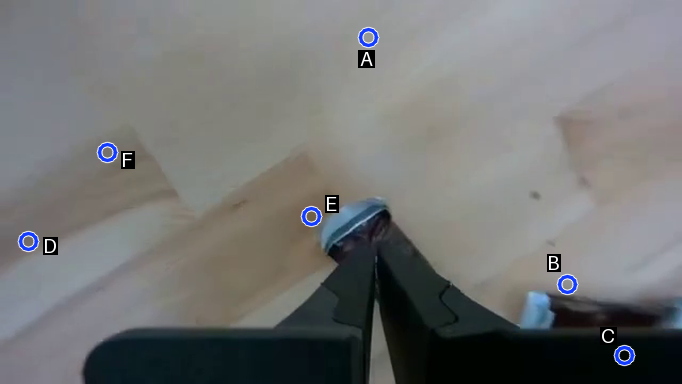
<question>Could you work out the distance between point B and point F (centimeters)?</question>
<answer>approximately 19.1 centimetres</answer>
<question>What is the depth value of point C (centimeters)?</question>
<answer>approximately 3.5 centimetres</answer>
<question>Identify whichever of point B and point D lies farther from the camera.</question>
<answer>point B</answer>
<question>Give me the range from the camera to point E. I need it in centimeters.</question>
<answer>approximately 13.3 centimetres</answer>
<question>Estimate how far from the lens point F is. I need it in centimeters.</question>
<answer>approximately 12.2 centimetres</answer>
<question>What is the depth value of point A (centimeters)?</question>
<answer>approximately 12.8 centimetres</answer>
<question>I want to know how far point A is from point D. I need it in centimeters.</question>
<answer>approximately 14.4 centimetres</answer>
